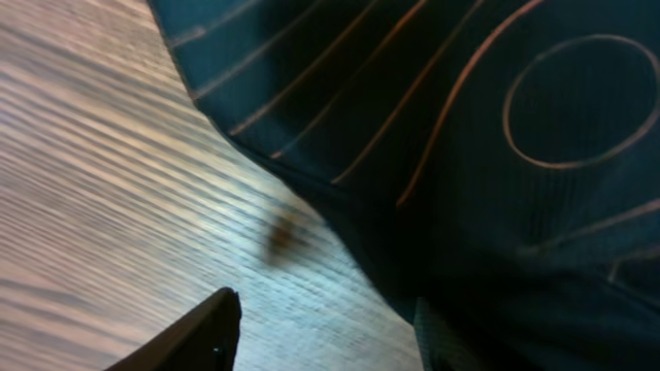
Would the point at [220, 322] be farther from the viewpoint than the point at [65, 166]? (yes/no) no
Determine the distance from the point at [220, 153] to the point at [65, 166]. The distance from the point at [220, 153] to the point at [65, 166] is 2.2 inches.
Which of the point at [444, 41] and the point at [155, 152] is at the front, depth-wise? From the camera's viewpoint, the closer of the point at [444, 41] and the point at [155, 152] is the point at [444, 41].
